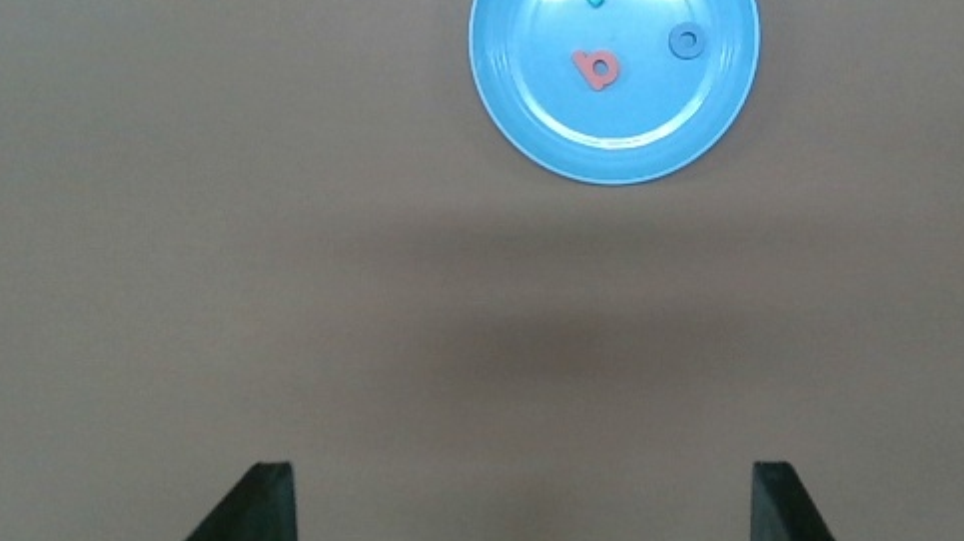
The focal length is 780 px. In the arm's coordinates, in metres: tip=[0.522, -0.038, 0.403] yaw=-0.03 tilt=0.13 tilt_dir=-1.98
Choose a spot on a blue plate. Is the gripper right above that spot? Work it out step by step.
Blue plate: pixel (619, 150)
Spot straight below the gripper: (586, 160)
Error right in the picture ≈ 0.024 m
Error up in the picture ≈ 0.006 m
Picture right, in the arm's axes = (cos(yaw), sin(yaw)) = (cos(-0.03), sin(-0.03)) = (1.000, -0.030)
Picture up, in the arm's axes = (-sin(yaw), cos(yaw)) = (0.030, 1.000)
Move = error right × picture right + error up × picture up = 0.024 × (1.000, -0.030) + 0.006 × (0.030, 1.000) = (0.024, 0.005) m
Target = tip + move = (0.522, -0.038) + (0.024, 0.005) = (0.546, -0.033) m
Length of the move = √(0.024² + 0.005²) = 0.025 m
Lined up (within 0.02 m)? 0.025 ≥ 0.02, so no
